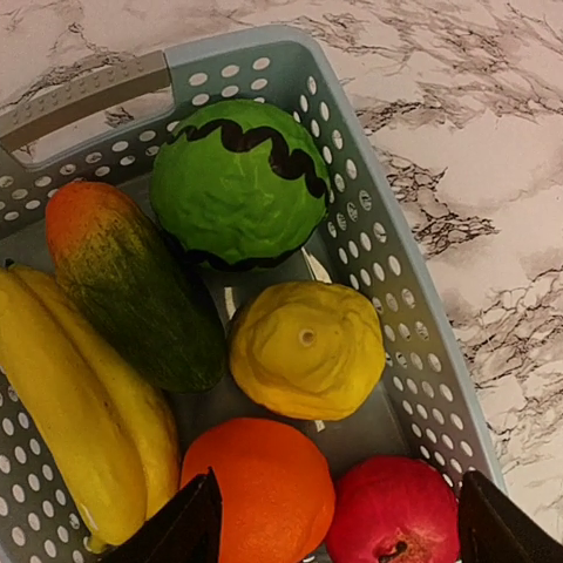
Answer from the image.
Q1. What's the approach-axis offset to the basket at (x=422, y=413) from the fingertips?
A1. 88 millimeters

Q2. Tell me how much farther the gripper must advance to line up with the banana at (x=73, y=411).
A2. 32 millimeters

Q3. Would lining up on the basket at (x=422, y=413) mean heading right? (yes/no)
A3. yes

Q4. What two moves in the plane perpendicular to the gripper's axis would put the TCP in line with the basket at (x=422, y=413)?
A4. right by 44 millimeters, down by 52 millimeters

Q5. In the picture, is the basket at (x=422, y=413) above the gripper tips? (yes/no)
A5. yes

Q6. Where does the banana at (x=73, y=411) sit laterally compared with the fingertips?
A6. left by 103 millimeters

